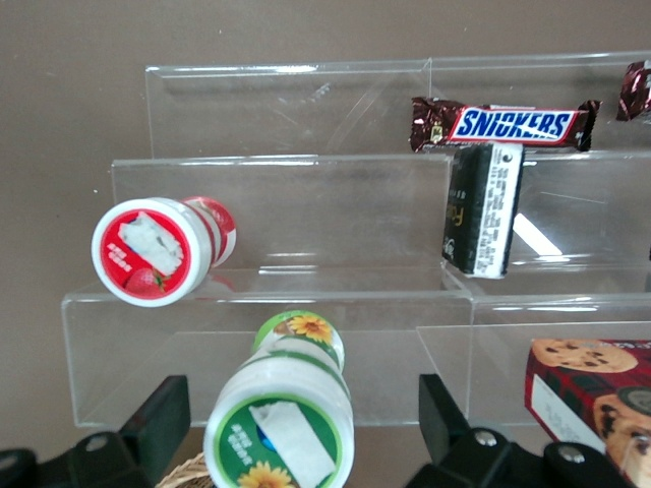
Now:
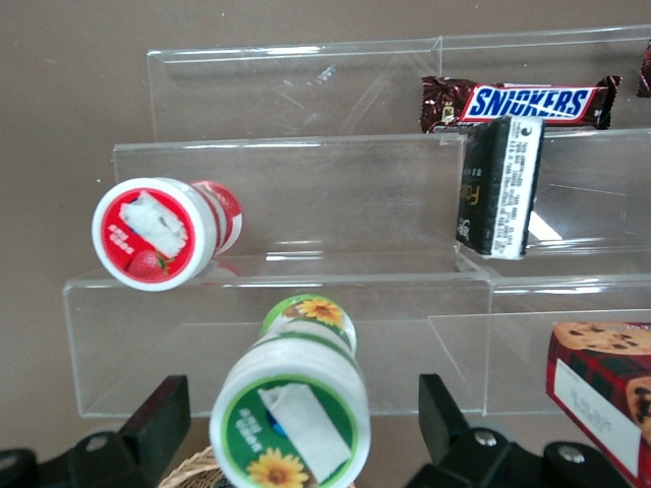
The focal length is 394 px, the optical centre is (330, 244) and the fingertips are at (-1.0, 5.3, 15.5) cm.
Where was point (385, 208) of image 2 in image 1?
[374, 225]
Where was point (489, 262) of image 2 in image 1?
[472, 280]
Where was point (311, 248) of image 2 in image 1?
[303, 262]
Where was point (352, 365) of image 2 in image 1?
[338, 383]
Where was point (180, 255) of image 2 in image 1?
[176, 273]
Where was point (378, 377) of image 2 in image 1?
[365, 390]
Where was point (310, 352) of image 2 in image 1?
[299, 371]
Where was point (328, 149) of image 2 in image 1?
[320, 168]
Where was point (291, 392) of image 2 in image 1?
[280, 409]
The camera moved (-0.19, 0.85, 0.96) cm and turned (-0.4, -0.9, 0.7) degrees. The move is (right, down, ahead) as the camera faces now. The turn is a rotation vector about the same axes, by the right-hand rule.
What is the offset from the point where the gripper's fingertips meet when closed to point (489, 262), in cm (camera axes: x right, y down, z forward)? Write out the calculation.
In image 1: (472, 280)
Lens distortion: small
Without the rotation = (472, 280) rotated by (0.4, 0.9, -0.7) degrees = (479, 276)
Parallax in y = 276 - 262 = 14 px
Pixels from centre = 276 - 244 = 32 px
Depth = (focal length · move down - pixels from centre · move ahead) / parallax = (394 · 0.85 - 32 · 0.96) / 14 = (334.9 - 30.72) / 14 = 304.18 / 14 = 21.7 cm
Right of the camera = (x - centre x) · depth / focal length = (489 - 330) · 21.7 / 394 = 8.8 cm
Down from the camera = (y - centre y) · depth / focal length = (262 - 244) · 21.7 / 394 = 1.0 cm
Offset = (right, down, depth) - fingertips = (8.8, 1.0, 21.7) - (-1.0, 5.3, 15.5) = (9.8, -4.3, 6.2) cm
Between the fingers? no
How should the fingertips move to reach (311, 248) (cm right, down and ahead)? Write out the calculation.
In image 1: (303, 262)
Lens distortion: small
Without the rotation = (303, 262) rotated by (0.4, 0.9, -0.7) degrees = (309, 260)
Parallax in y = 260 - 248 = 12 px
Pixels from centre = 260 - 244 = 16 px
Depth = (focal length · move down - pixels from centre · move ahead) / parallax = (394 · 0.85 - 16 · 0.96) / 12 = (334.9 - 15.36) / 12 = 319.54 / 12 = 26.6 cm
Right of the camera = (x - centre x) · depth / focal length = (311 - 330) · 26.6 / 394 = -1.3 cm
Down from the camera = (y - centre y) · depth / focal length = (248 - 244) · 26.6 / 394 = 0.3 cm
Offset = (right, down, depth) - fingertips = (-1.3, 0.3, 26.6) - (-1.0, 5.3, 15.5) = (-0.3, -5.0, 11.1) cm
Between the fingers? no
